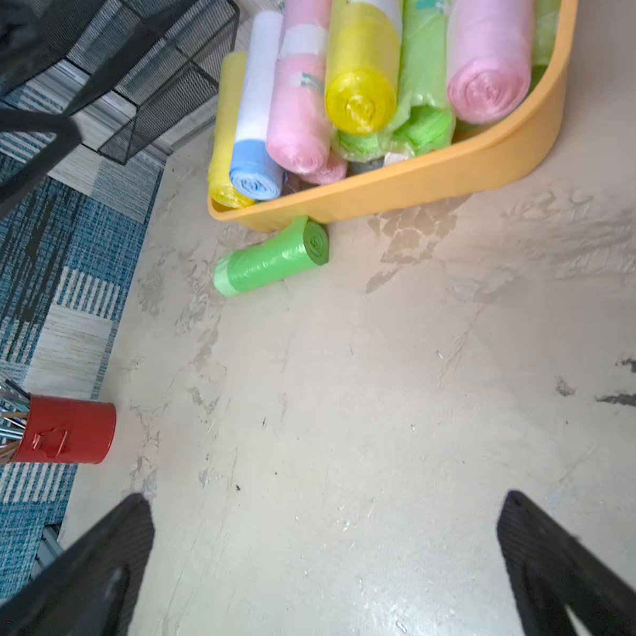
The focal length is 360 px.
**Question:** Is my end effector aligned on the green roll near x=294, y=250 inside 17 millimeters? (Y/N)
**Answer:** N.

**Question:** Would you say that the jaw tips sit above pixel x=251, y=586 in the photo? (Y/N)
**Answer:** Y.

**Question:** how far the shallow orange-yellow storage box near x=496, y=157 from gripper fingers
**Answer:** 219 millimeters.

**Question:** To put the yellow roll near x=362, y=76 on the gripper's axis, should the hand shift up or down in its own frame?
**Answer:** Up.

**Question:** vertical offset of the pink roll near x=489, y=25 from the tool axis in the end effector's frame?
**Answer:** Up by 135 millimeters.

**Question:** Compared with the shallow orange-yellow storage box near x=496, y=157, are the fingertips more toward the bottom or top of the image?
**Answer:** Bottom.

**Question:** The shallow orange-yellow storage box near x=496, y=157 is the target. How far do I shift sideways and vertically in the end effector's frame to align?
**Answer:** Right by 106 millimeters and up by 71 millimeters.

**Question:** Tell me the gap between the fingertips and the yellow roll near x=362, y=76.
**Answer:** 228 millimeters.

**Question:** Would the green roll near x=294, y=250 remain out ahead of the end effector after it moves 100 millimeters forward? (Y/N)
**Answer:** Y.

